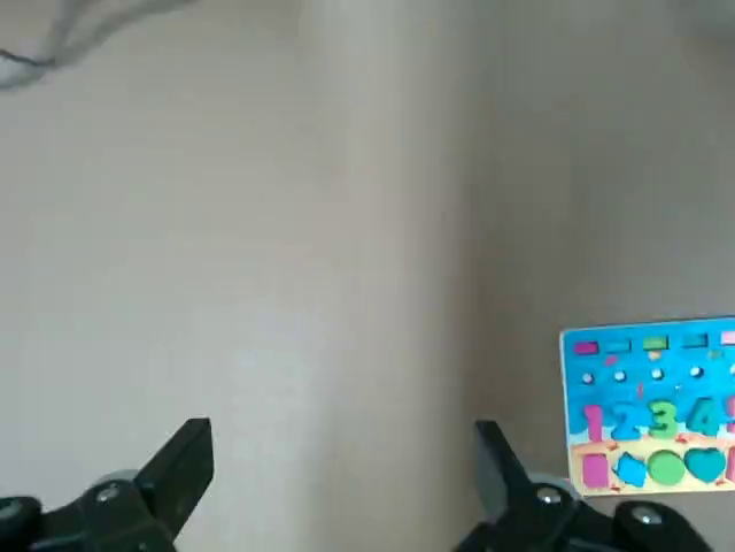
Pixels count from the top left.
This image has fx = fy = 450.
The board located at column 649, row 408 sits 46.2cm from the camera.
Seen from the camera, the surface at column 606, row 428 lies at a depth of 46.6cm.
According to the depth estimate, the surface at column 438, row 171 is 47.9cm from the camera.
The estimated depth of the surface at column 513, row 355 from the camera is 47.7cm.
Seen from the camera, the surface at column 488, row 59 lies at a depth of 47.1cm.
